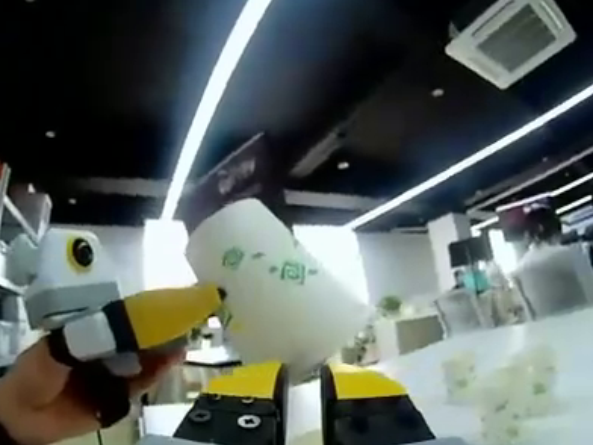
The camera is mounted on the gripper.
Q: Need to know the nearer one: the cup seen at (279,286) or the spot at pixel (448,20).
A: the cup seen at (279,286)
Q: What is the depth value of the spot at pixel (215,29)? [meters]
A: 2.045 meters
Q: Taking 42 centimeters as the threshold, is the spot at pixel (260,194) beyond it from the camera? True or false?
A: true
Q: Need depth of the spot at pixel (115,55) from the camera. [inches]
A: 80.1 inches
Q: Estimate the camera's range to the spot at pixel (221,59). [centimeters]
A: 200.5 centimeters
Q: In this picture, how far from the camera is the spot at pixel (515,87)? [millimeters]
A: 2648 millimeters
